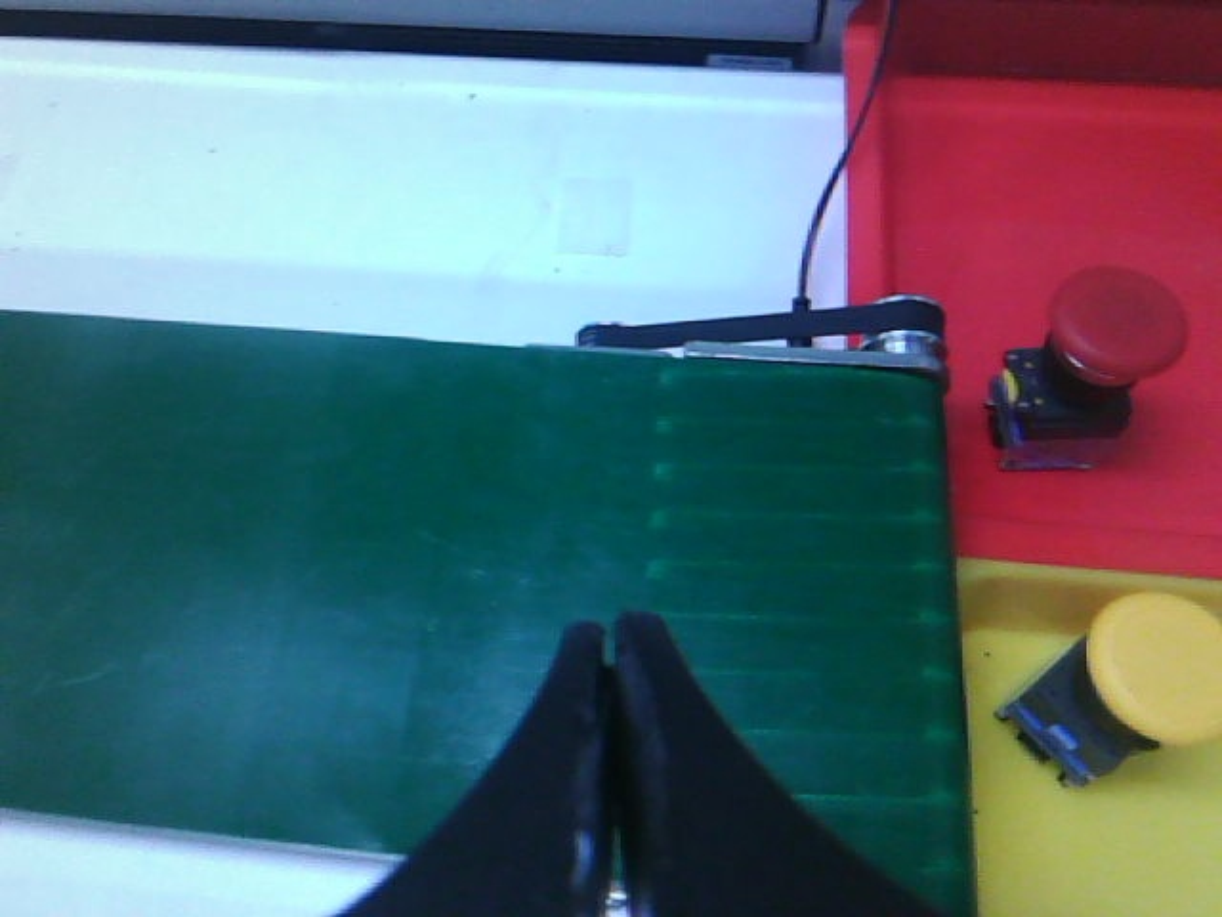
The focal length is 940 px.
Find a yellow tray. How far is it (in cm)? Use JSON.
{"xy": [1127, 845], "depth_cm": 28.5}
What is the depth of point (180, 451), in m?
0.283
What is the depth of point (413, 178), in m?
0.416
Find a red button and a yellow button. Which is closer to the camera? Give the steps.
Red button: at (1117, 323), depth ≈ 27.6 cm
Yellow button: at (1152, 644), depth ≈ 23.6 cm
Depths: 23.6 < 27.6
Answer: yellow button
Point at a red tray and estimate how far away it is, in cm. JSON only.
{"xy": [1041, 138], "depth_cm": 40.4}
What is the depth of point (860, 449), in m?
0.270
